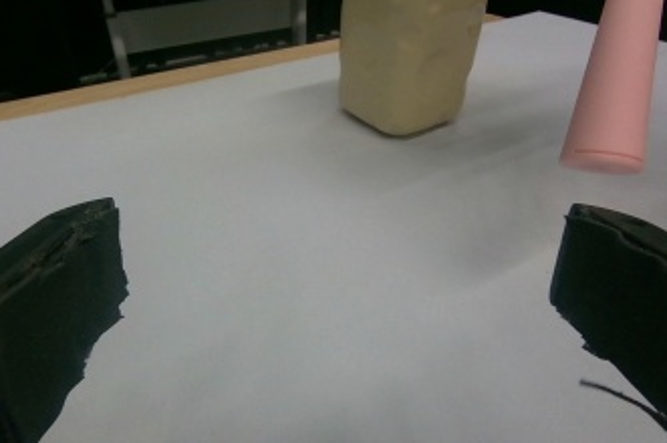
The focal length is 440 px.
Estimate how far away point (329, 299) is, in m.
0.216
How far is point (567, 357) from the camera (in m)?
0.189
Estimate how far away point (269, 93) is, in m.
0.411
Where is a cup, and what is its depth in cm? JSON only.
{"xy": [414, 11], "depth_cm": 27.8}
